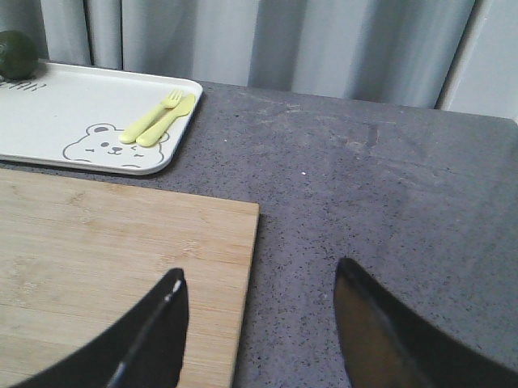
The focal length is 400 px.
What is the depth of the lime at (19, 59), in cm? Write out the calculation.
Real span ≈ 6.8 cm
Opposite edges: (19, 31), (19, 78)
Span in the image = 78 − 31 = 47 px
Distance = focal length × real span / span in the image = 400 × 6.8 / 47 = 57.9 cm
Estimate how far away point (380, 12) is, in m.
0.623
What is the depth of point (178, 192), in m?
0.429
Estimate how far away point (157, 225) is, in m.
0.362
